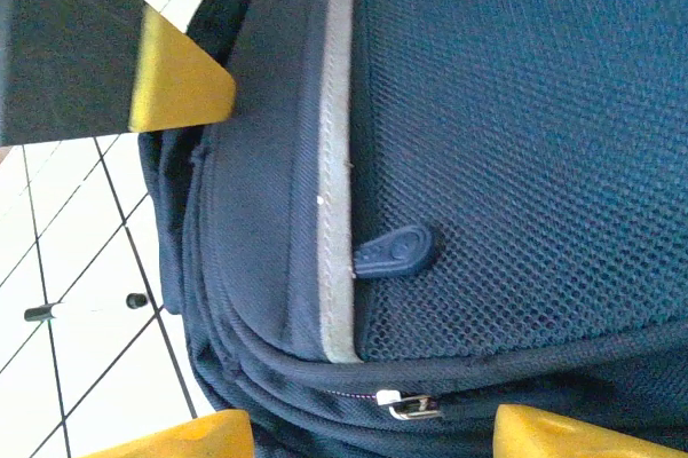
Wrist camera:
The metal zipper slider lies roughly 2.7 cm from the fingertips.
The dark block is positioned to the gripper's left.
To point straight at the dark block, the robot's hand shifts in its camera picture up.
